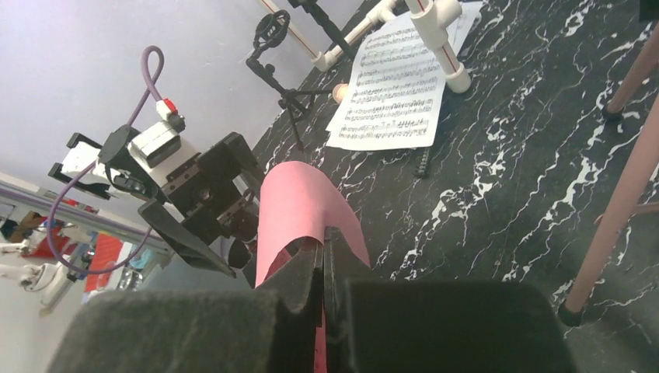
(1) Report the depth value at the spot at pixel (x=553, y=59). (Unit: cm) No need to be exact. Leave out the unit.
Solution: 49
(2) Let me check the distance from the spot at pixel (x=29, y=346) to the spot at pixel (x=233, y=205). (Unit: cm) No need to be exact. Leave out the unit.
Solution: 148
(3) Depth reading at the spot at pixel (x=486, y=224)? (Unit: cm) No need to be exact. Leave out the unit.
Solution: 44
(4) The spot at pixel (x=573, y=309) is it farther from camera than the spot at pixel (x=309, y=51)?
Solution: No.
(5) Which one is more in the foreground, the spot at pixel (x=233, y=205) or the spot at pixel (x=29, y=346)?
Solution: spot at pixel (x=233, y=205)
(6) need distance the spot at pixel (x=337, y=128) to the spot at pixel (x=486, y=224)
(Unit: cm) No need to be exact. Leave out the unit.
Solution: 34
